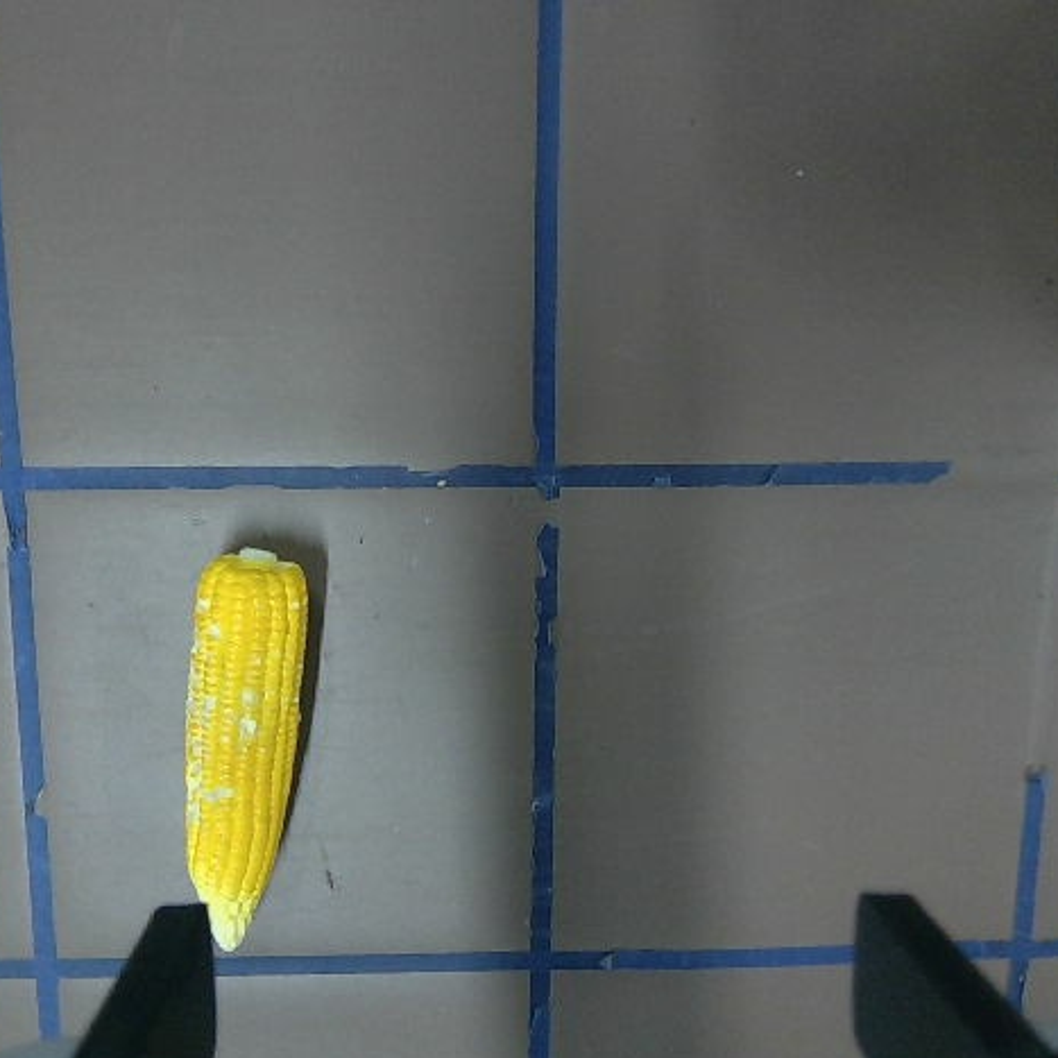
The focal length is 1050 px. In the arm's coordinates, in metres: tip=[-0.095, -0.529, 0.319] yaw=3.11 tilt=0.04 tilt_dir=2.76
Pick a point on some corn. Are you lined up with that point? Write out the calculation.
Corn: pixel (243, 701)
Going straight down, the gripper lands at: (451, 585)
Gap right in the image ≈ -0.089 m
Gap up in the image ≈ -0.039 m
Image right, in the arm's axes = (cos(yaw), sin(yaw)) = (cos(3.11), sin(3.11)) = (-1.000, 0.032)
Image up, in the arm's axes = (-sin(yaw), cos(yaw)) = (-0.032, -1.000)
Move = gap right × image right + gap up × image up = -0.089 × (-1.000, 0.032) + (-0.039) × (-0.032, -1.000) = (0.090, 0.036) m
Goal = tip + move = (-0.095, -0.529) + (0.090, 0.036) = (-0.005, -0.493) m
Distance to move = √(0.090² + 0.036²) = 0.097 m
Lined up (within 0.02 m)? 0.097 ≥ 0.02, so no
